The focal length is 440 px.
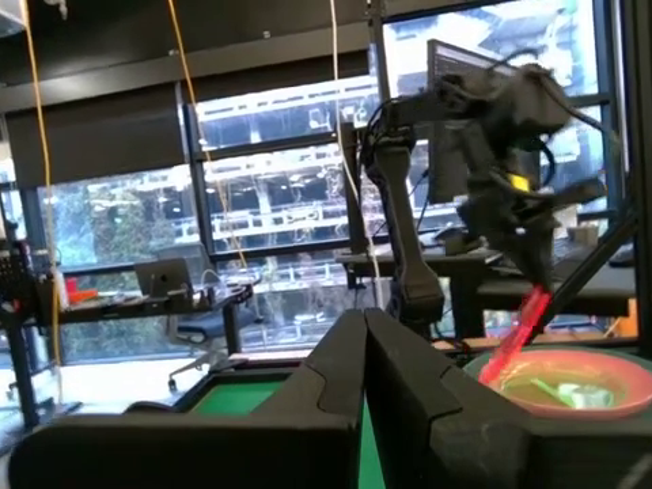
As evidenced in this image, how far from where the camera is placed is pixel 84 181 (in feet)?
10.42

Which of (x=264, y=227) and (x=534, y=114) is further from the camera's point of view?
(x=264, y=227)

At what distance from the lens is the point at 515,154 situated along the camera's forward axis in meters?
0.50

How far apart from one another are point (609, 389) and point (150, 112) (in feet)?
10.31

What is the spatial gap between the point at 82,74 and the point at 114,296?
1745 millimetres

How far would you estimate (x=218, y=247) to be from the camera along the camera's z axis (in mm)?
3123

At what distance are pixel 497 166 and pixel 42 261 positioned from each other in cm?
234.3

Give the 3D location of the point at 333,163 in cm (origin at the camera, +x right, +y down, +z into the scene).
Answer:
(4.8, -54.3, 297.2)

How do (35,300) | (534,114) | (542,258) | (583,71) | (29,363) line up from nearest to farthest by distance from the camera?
(534,114), (542,258), (35,300), (29,363), (583,71)

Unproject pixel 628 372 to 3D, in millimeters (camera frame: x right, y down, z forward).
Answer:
(377, 160, 547)

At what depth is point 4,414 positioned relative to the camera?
2.73 metres

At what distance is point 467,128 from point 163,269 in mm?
1996

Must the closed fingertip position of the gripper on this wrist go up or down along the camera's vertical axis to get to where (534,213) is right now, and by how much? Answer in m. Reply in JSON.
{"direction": "up", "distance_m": 0.054}

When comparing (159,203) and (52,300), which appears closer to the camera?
(52,300)

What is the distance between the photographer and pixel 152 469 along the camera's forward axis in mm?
35

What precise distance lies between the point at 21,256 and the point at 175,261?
69.3 centimetres

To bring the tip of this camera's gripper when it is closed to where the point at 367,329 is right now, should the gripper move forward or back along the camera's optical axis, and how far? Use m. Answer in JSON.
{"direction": "back", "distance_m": 0.018}

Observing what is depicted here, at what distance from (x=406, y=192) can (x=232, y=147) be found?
2465mm

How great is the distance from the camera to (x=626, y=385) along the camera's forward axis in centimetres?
52.8

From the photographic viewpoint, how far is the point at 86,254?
10.664 ft

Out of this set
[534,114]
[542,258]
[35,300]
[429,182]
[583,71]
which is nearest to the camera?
[534,114]

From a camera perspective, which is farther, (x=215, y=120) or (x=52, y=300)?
(x=215, y=120)

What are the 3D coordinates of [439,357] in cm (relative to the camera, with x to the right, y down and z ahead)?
(2.0, 2.0, 7.6)

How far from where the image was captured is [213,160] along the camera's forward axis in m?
3.06

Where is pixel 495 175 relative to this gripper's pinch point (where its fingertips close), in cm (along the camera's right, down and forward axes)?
(18.4, -9.8, 39.3)

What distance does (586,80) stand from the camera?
2.91 meters

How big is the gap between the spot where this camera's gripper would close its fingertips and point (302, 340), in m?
3.07
